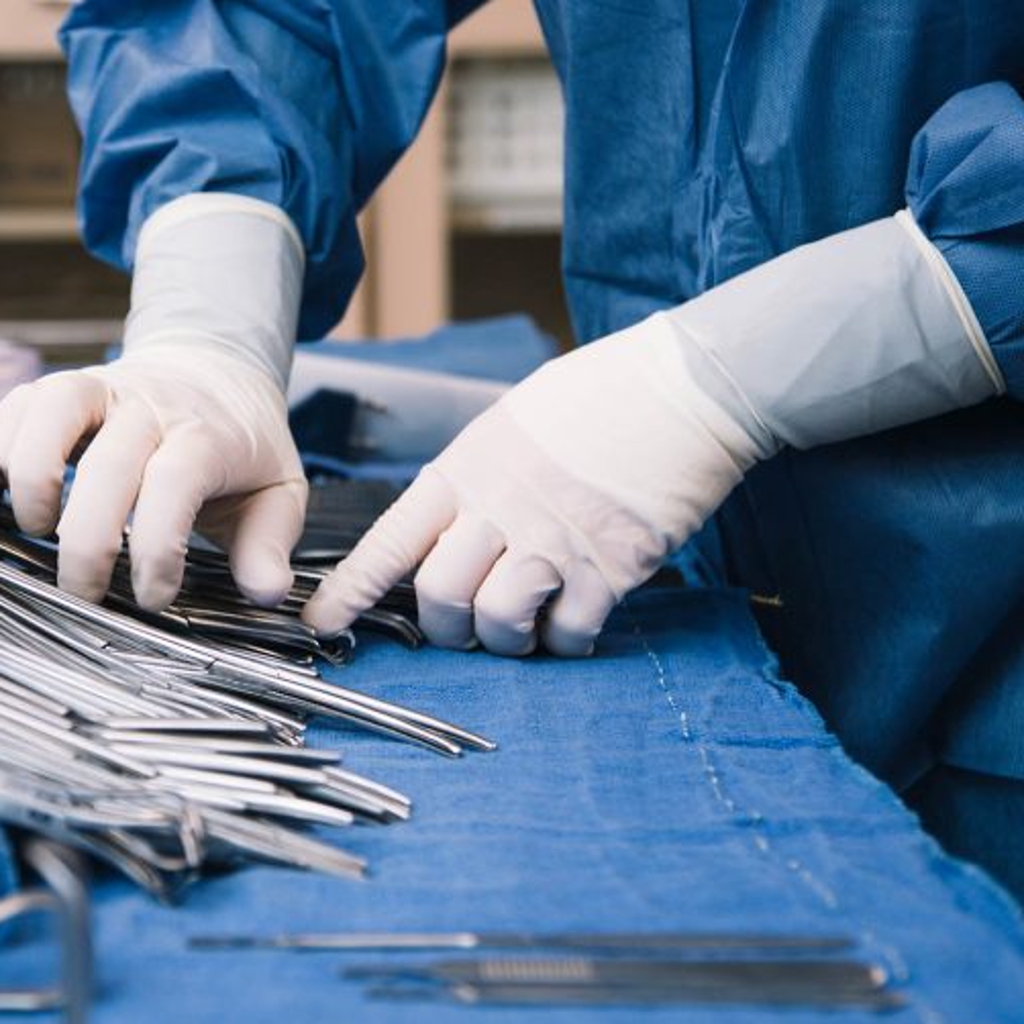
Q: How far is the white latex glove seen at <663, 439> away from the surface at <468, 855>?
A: 0.24m
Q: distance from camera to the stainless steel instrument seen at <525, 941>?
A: 0.75m
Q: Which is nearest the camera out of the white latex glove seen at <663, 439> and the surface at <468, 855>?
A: The surface at <468, 855>
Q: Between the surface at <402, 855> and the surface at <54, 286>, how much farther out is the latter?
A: 1.82m
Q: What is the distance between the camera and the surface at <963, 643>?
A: 1.04m
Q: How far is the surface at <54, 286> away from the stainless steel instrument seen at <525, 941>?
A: 1.91m
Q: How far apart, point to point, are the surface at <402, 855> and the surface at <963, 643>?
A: 0.32m
